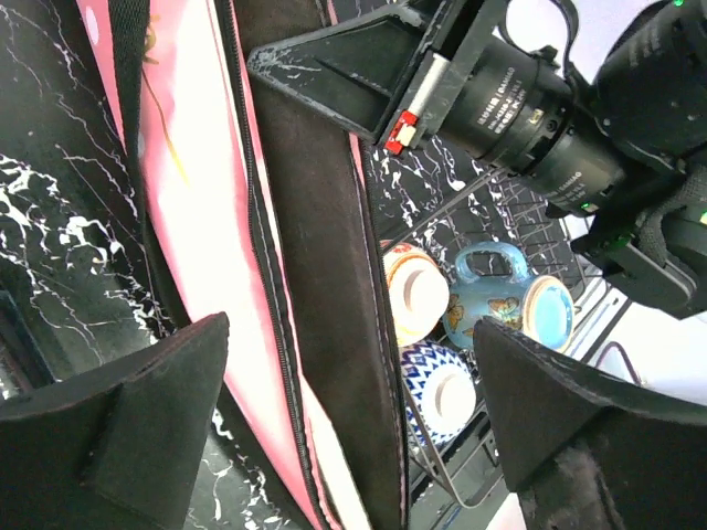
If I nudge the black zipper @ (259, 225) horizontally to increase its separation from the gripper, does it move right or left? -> left
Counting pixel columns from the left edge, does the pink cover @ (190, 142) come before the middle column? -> yes
